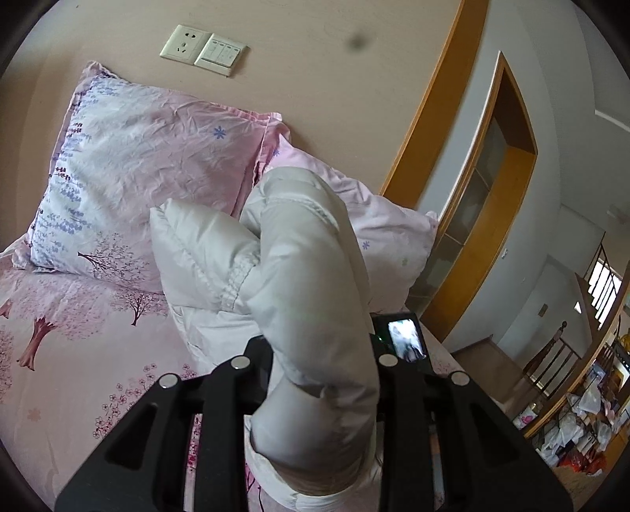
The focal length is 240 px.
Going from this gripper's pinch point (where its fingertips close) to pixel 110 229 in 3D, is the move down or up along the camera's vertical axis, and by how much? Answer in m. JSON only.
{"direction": "up", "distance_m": 0.079}

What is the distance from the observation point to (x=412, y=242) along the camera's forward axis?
23.66 inches

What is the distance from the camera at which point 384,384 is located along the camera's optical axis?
2.90 inches

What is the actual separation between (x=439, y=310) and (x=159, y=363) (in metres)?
1.898

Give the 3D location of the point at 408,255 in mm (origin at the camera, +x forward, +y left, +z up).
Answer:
(596, -245, 4)

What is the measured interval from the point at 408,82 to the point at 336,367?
0.764m

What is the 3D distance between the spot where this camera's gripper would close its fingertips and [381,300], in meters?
0.519

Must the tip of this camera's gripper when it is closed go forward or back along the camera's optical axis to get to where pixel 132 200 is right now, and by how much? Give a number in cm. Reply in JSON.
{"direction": "forward", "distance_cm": 17.8}

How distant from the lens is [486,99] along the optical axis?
0.675 meters

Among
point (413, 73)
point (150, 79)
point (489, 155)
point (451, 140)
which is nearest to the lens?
point (150, 79)

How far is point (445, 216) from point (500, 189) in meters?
1.106

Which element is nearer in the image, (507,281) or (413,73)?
(413,73)

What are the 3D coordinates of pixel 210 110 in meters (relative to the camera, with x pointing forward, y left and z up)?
(0.356, 0.192, 0.270)

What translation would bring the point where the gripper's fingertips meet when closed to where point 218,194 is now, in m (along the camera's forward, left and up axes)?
(0.287, 0.178, 0.151)

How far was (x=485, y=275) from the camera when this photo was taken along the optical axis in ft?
4.741

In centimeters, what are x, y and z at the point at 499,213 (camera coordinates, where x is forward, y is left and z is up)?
(139.6, -139.2, 32.2)

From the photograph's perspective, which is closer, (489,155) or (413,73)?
(413,73)

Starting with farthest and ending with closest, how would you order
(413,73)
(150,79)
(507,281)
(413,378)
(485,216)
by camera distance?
1. (507,281)
2. (485,216)
3. (413,73)
4. (150,79)
5. (413,378)

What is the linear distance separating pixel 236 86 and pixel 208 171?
0.207 m

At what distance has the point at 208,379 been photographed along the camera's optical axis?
0.228 ft

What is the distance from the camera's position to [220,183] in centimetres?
41.3

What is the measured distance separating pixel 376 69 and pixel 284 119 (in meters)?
0.297

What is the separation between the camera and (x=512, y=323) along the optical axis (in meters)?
2.681

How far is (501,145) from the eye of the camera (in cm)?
130.3

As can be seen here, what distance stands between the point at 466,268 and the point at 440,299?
0.324 metres

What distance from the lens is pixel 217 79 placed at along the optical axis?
1.214 feet
